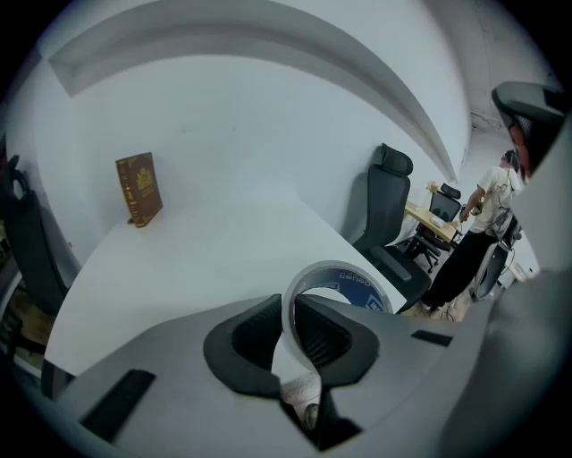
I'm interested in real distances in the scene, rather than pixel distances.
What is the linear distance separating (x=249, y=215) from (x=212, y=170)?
22.5cm

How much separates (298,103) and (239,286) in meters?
0.648

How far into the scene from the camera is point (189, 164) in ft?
1.307

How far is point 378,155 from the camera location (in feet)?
2.289

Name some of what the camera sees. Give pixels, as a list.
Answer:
- brown book [138, 187]
- person [478, 232]

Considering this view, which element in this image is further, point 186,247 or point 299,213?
point 299,213

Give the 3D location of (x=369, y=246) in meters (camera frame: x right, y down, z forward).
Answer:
(0.541, 0.116, 0.795)

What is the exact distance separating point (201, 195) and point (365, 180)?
0.911 metres

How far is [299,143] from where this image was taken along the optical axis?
51.2cm

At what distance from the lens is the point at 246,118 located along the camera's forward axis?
1.280 feet

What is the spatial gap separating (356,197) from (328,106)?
0.565 meters

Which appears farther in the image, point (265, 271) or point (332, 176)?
point (332, 176)

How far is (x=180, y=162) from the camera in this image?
38.1cm

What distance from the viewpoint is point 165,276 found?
0.239 m

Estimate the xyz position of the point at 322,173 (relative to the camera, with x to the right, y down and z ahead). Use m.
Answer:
(0.178, -0.274, 0.635)

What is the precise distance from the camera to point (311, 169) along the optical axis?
60.0 cm

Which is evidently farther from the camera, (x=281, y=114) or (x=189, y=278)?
(x=281, y=114)

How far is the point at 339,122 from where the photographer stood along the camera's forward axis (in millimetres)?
509
